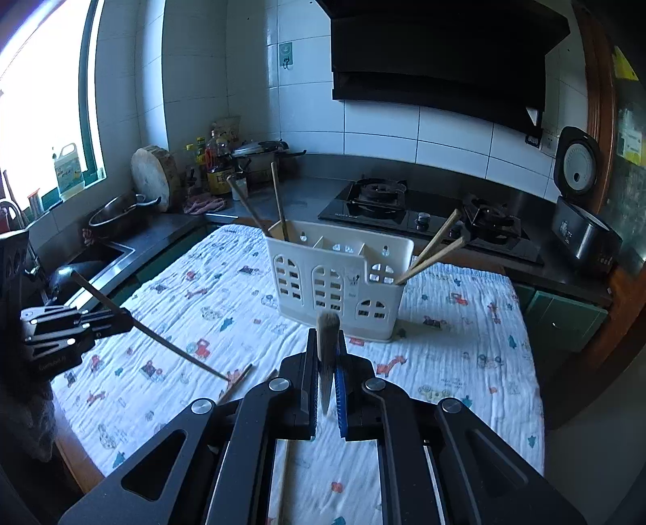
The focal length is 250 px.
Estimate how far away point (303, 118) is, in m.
1.01
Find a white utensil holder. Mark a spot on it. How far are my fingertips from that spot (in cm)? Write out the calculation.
Where the fingertips would meet: at (324, 343), depth ≈ 12.9 cm
White utensil holder: at (342, 270), depth ≈ 30.2 cm
Ahead = object depth - fingertip depth = 30.2 - 12.9 = 17.3 cm
Right of the fingertips ≈ 2.3 cm
Down from the fingertips ≈ -4.2 cm
Straight-line distance = sqrt(ahead^2 + right^2 + down^2) = sqrt(17.3^2 + 2.3^2 + (-4.2)^2) = 18.0 cm
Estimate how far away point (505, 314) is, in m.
0.38
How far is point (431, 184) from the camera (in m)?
0.96
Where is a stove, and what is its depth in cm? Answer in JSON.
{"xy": [373, 203], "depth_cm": 80.9}
